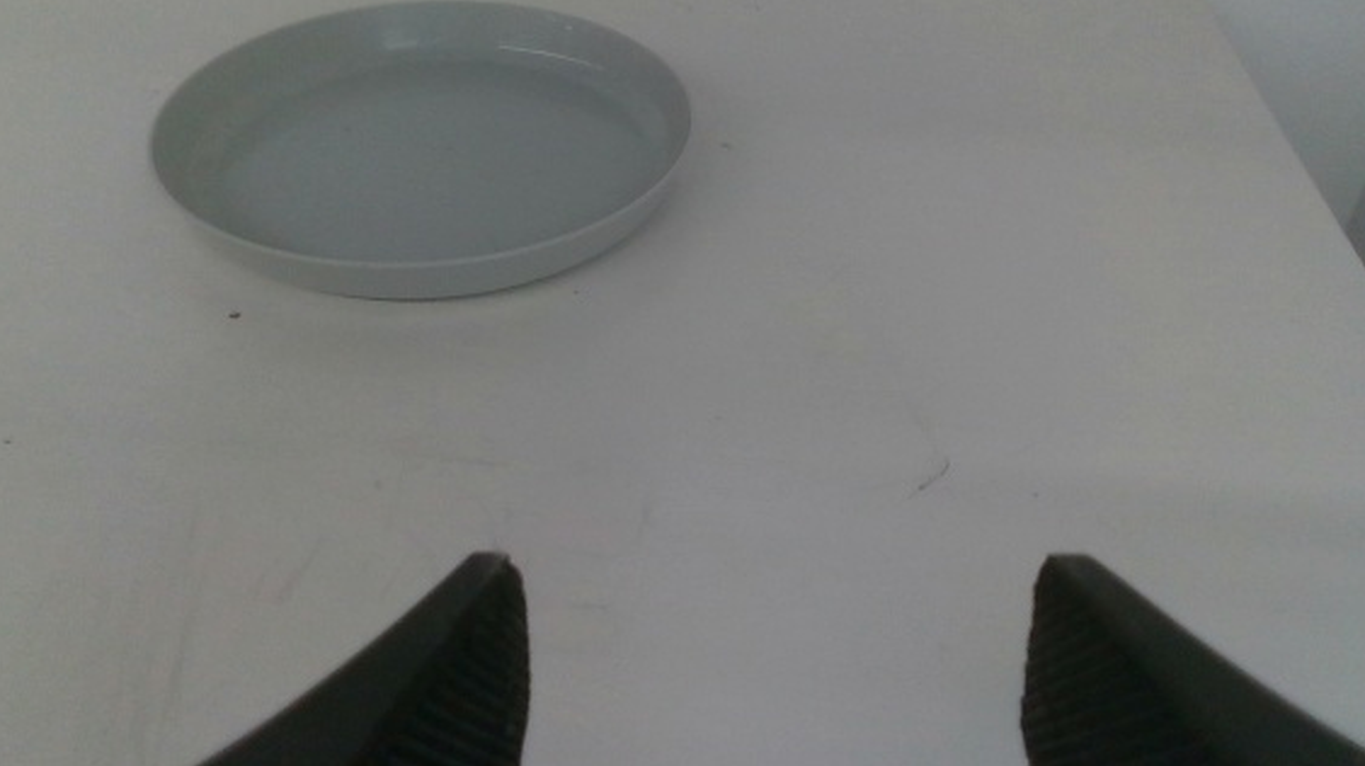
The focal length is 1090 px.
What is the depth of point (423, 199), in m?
0.385
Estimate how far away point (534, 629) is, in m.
0.260
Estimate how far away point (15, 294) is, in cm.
33.9
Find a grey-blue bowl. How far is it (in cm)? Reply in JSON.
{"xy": [418, 141], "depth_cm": 41.2}
